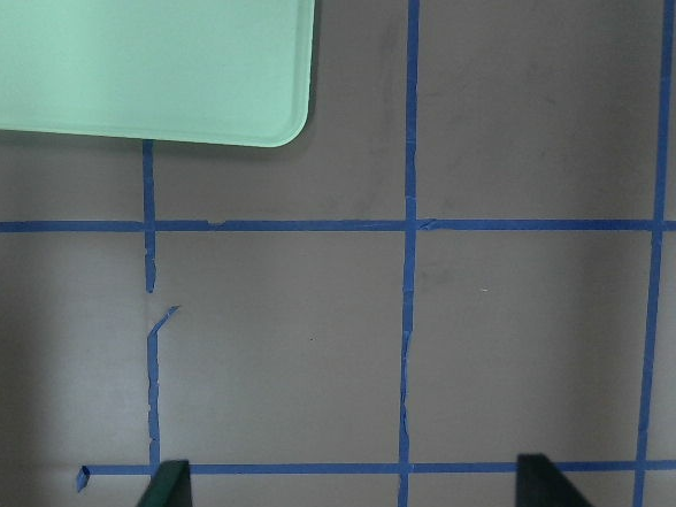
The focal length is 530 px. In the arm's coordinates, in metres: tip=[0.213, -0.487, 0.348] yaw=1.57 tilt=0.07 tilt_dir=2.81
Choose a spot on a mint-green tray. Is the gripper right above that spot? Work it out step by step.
Mint-green tray: at (214, 71)
Spot straight below the gripper: (318, 326)
Error right in the picture ≈ -0.088 m
Error up in the picture ≈ 0.230 m
Picture right, in the arm's axes = (cos(yaw), sin(yaw)) = (cos(1.57), sin(1.57)) = (0.001, 1.000)
Picture up, in the arm's axes = (-sin(yaw), cos(yaw)) = (-1.000, 0.001)
Move = error right × picture right + error up × picture up = -0.088 × (0.001, 1.000) + 0.230 × (-1.000, 0.001) = (-0.230, -0.088) m
Goal = tip + move = (0.213, -0.487) + (-0.230, -0.088) = (-0.017, -0.575) m
Distance to move = √((-0.230)² + (-0.088)²) = 0.246 m
Lined up (within 0.02 m)? 0.246 ≥ 0.02, so no
